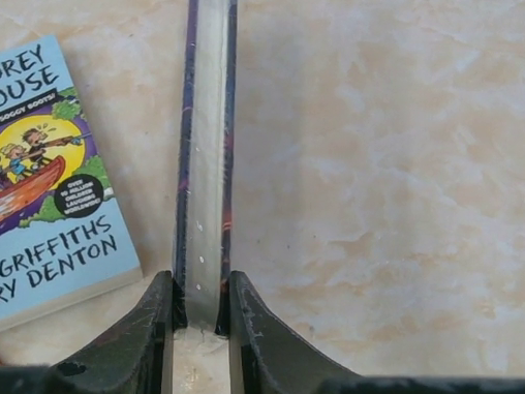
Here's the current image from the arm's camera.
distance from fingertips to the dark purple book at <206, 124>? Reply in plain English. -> 5.2 centimetres away.
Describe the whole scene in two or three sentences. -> A black gripper holds what looks like a dark-covered book edge-on, with its pale page edges facing the camera. To the left, a light blue book with a cartoon cover lies on a glossy, cream and peach marble-patterned surface. The right side of the surface is empty.
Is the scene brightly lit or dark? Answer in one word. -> Bright
